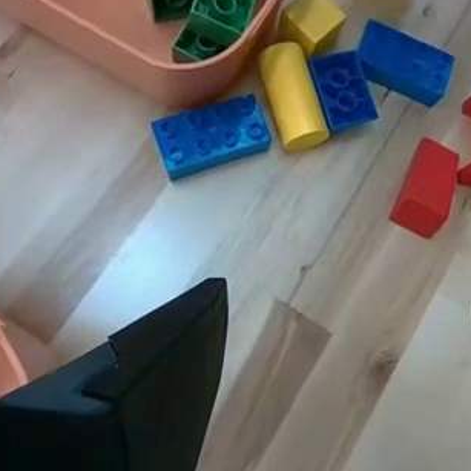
> Sweeping the red block at pixel (422, 203) closer to the small yellow plastic brick at pixel (313, 17): fingers go on which side of the red block at pixel (422, 203), right or left, in the camera view?
right
> If the items were listed from top to bottom as they appear in the image, would the small yellow plastic brick at pixel (313, 17) come before the red block at pixel (422, 203)?
yes
> Using only one horizontal arrow key, which one, left or right, walks a crosshair from the red block at pixel (422, 203) onto the small yellow plastic brick at pixel (313, 17)?
left
